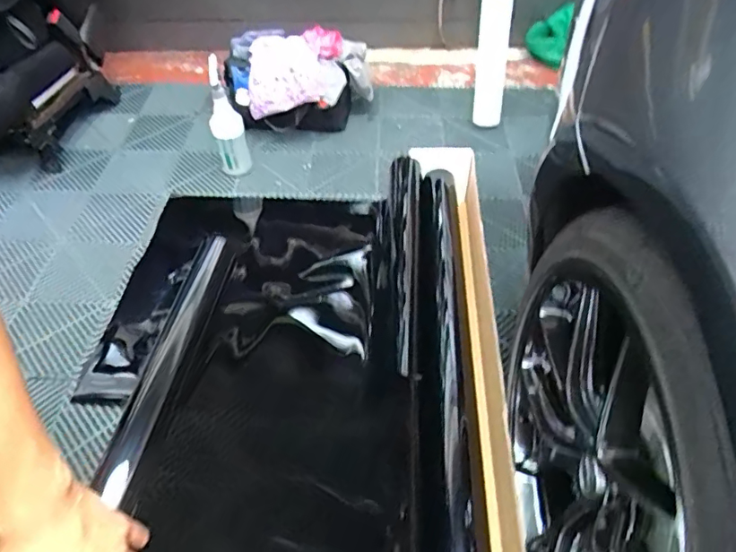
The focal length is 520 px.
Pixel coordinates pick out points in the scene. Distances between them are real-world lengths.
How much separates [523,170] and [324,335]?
90.6 cm

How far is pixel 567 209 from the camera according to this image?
0.697 m

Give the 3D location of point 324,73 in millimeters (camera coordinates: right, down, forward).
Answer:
(-122, -573, 1485)

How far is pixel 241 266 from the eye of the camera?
2.064 meters

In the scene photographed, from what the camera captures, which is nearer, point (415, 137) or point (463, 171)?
point (463, 171)

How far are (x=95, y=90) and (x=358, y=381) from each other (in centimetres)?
129.2

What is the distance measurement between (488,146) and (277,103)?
623 millimetres

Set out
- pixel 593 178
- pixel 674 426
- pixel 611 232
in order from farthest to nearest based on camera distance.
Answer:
pixel 593 178, pixel 611 232, pixel 674 426

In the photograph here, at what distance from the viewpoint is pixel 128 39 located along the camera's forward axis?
163.0 cm

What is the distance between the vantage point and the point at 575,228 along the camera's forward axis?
0.627 meters

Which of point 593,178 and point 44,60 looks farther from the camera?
point 44,60

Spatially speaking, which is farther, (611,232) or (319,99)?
(319,99)

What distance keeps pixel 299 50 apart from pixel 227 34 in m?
0.291

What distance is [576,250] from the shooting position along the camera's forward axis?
22.92 inches

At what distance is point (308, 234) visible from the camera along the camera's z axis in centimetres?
228.2

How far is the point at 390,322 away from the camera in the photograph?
169.4 centimetres

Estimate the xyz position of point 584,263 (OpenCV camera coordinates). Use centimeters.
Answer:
(24.0, -1.4, 58.0)

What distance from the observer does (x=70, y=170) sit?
153.2cm

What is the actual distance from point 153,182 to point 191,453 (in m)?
0.836

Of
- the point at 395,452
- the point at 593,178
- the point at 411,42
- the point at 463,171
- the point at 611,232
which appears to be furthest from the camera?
the point at 411,42

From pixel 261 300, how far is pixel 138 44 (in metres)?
0.953

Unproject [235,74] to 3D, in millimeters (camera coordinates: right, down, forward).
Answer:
(-389, -590, 1535)

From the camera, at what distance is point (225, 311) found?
79.59 inches
